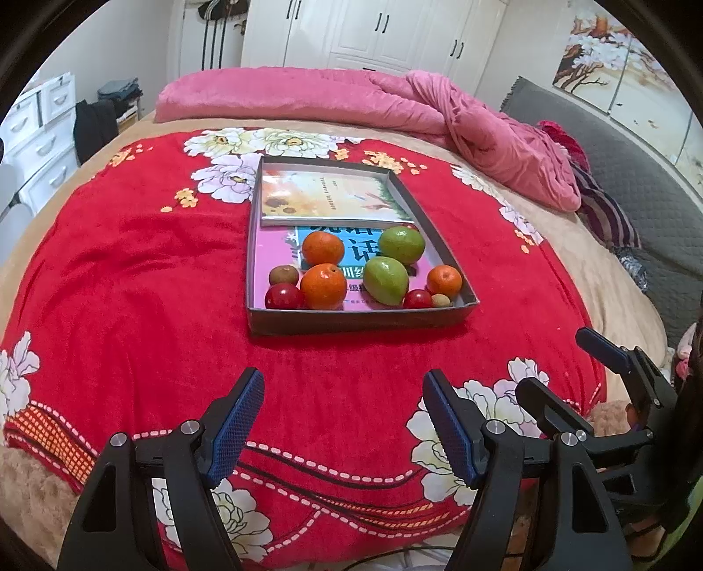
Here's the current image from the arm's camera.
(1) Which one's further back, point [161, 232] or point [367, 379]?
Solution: point [161, 232]
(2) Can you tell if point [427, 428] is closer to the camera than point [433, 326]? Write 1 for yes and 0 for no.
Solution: 1
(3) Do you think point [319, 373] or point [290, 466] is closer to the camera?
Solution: point [290, 466]
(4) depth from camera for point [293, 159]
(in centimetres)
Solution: 38.6
